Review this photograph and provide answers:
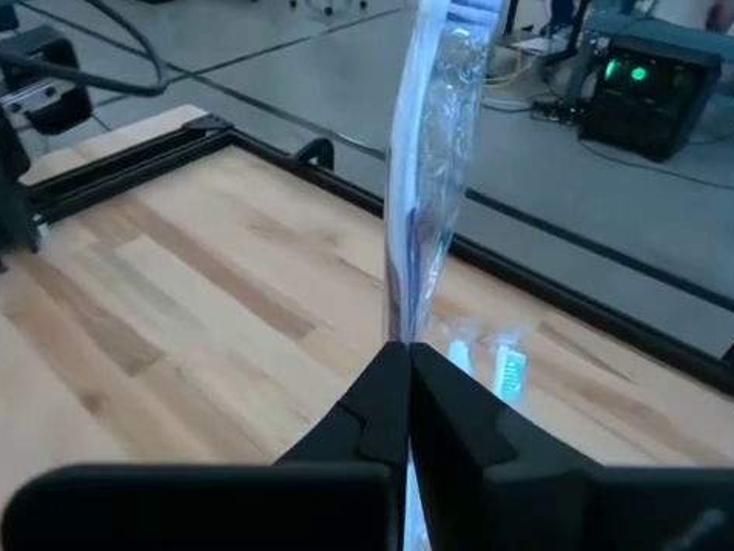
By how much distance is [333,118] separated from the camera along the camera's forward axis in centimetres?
290.4

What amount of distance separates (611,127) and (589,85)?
50.0 cm

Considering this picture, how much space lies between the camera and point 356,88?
127.78 inches

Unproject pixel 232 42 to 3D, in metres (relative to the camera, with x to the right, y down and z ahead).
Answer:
(-1.036, -1.786, 3.817)

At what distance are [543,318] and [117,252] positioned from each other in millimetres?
498

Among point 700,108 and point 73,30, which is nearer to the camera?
point 700,108

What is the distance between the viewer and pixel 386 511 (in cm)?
3.7

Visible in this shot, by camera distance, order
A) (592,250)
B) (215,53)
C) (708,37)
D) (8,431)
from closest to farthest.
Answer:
(8,431) < (592,250) < (708,37) < (215,53)

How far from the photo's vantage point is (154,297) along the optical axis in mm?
542

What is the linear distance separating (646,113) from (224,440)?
9.211 feet

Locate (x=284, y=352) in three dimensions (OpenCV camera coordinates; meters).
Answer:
(-0.081, 0.076, 0.493)

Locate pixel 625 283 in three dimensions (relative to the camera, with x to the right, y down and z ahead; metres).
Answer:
(0.983, 0.030, 1.916)

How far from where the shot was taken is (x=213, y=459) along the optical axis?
0.406m

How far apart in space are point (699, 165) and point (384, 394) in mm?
3098

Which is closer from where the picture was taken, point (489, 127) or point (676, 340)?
point (676, 340)

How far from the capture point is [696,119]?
248.9 cm

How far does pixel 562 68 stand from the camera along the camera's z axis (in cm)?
353.4

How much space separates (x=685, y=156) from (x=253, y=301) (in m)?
2.861

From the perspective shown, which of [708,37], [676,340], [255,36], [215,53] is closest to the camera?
[676,340]

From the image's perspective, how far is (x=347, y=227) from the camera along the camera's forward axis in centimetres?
65.3

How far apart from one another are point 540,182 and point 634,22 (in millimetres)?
1013

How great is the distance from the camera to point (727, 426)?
0.450 meters

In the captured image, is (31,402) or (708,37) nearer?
(31,402)
